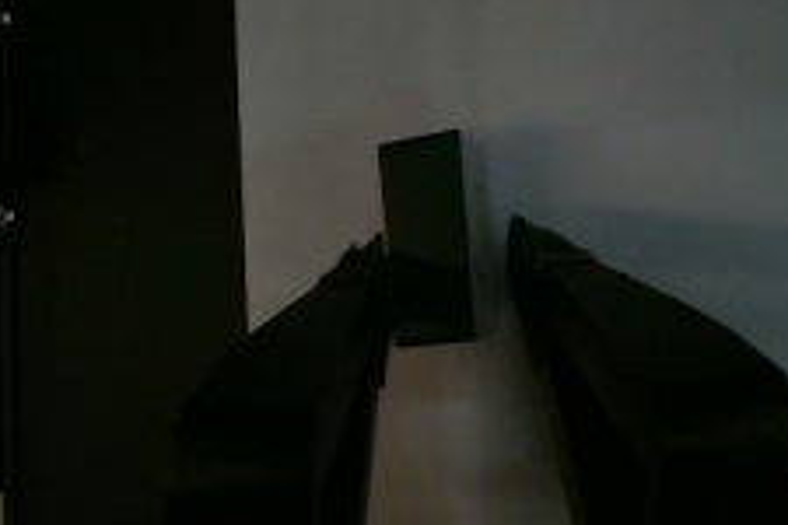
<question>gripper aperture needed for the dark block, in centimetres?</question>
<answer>1.8 centimeters</answer>
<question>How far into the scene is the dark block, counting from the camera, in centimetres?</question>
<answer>12.2 centimeters</answer>
